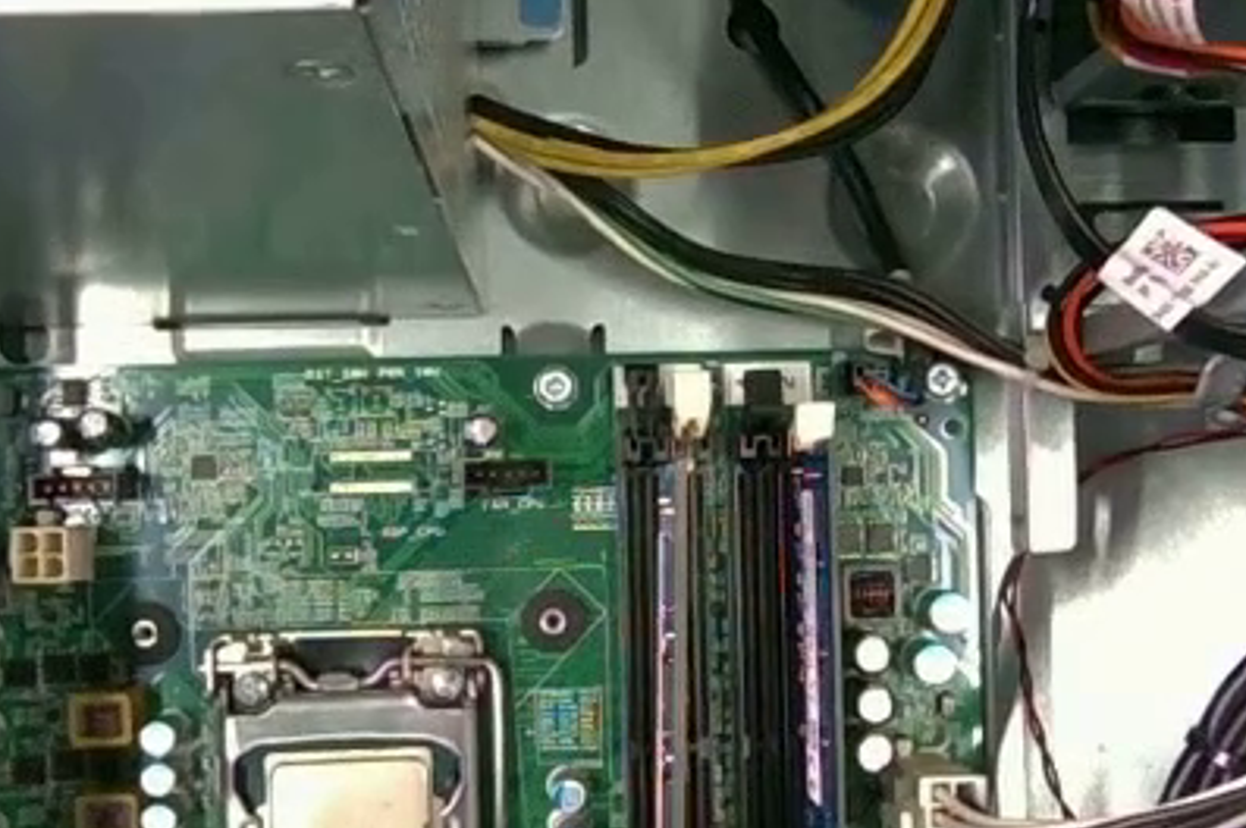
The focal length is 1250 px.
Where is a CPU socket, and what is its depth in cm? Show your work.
Location: (356, 729)
Opposite edges: (228, 826), (482, 818)
Span in pixels = sqrt((482 - 228)**2 + (826 - 818)**2) = 254 px
True span ~ 4.6 cm
Depth = focal length * true span / span in pixels = 1250 * 4.6 / 254 = 22.6 cm
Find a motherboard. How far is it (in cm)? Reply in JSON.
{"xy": [214, 744], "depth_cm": 22.7}
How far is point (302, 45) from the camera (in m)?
0.097
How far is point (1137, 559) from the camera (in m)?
0.251
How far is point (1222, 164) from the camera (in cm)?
24.1
